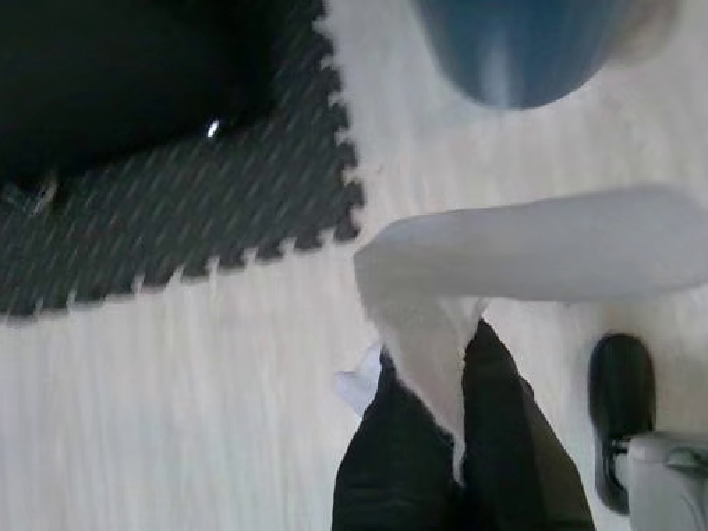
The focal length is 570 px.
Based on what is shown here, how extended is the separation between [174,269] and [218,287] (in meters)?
0.07

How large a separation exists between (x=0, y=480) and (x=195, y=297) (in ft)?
1.26

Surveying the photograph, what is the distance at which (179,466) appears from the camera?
72.9cm

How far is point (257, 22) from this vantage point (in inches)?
30.19

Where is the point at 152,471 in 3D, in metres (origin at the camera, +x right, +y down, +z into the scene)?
(-0.261, 0.268, 0.740)

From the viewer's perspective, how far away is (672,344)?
1.939 ft

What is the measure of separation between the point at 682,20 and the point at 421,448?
74.9 centimetres

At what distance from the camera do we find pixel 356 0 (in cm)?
75.7

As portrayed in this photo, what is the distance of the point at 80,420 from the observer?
78.0cm

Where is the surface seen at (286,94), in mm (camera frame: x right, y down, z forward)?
(-88, -225, 754)

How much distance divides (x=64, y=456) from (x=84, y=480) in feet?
0.14

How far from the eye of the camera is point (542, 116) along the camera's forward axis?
26.00 inches

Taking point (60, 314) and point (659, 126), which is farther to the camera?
point (60, 314)

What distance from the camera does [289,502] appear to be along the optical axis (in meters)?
0.68

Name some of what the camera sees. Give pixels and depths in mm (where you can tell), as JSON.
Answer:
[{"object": "black foam mat", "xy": [167, 211], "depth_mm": 776}, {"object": "white paper tissue", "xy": [547, 245]}]

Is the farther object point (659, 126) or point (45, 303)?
point (45, 303)

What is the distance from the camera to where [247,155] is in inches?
29.67
